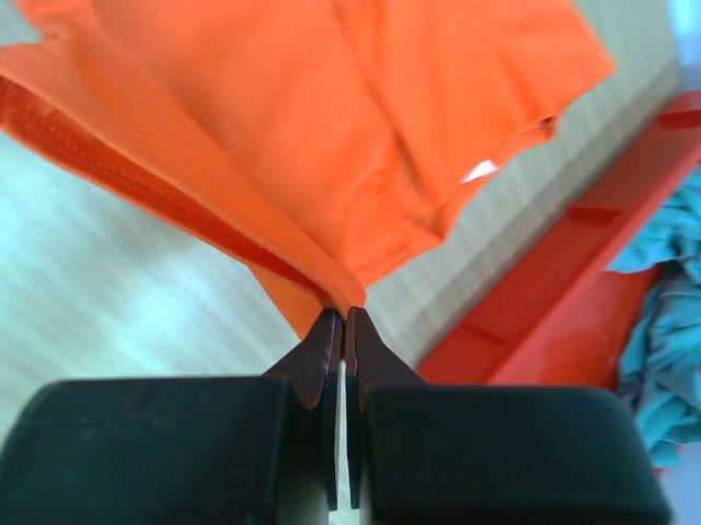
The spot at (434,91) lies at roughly 28.0 centimeters from the camera.
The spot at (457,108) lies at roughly 29.1 centimeters from the camera.
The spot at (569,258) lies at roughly 32.9 centimeters from the camera.
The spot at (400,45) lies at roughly 26.2 centimeters from the camera.
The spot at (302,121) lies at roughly 25.2 centimeters from the camera.
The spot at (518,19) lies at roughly 28.9 centimeters from the camera.
